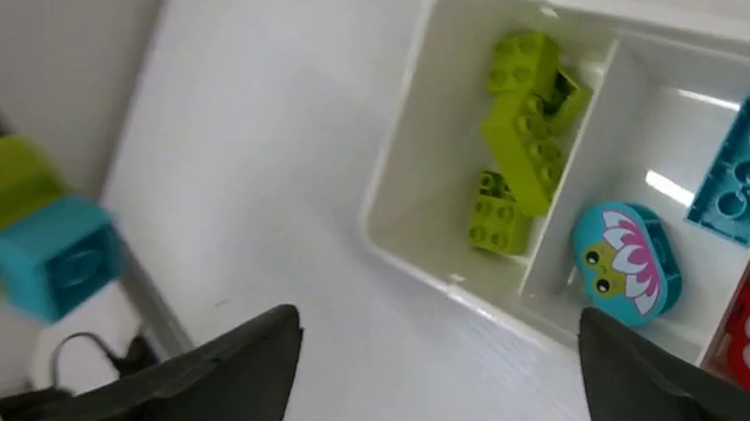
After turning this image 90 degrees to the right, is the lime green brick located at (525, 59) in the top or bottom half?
bottom
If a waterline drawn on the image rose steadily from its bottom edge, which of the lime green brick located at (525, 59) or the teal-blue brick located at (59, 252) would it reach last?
the lime green brick
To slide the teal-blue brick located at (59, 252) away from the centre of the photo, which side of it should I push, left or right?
right
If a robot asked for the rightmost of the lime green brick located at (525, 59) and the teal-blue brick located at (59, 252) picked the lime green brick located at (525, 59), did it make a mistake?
no
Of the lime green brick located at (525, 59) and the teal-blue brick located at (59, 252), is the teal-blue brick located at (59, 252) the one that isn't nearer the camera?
no
